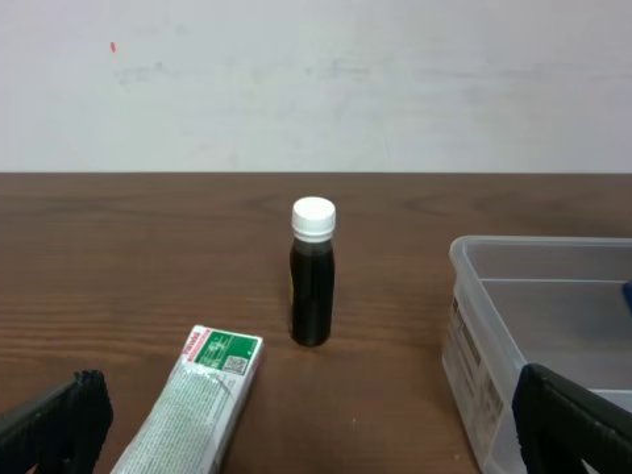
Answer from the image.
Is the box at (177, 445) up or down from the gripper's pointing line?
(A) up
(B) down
(B)
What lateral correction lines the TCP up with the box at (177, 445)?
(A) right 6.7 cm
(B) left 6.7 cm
(B)
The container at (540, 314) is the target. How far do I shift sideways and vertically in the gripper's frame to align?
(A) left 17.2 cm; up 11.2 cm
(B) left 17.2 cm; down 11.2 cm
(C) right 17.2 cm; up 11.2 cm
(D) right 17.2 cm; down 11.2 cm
(D)
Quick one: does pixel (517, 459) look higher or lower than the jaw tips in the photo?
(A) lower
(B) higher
(A)
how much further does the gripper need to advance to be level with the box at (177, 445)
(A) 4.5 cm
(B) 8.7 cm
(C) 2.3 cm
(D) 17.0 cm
(B)
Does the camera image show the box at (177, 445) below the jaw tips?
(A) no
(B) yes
(B)
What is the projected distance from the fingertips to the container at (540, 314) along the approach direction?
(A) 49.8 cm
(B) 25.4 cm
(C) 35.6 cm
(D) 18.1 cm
(D)
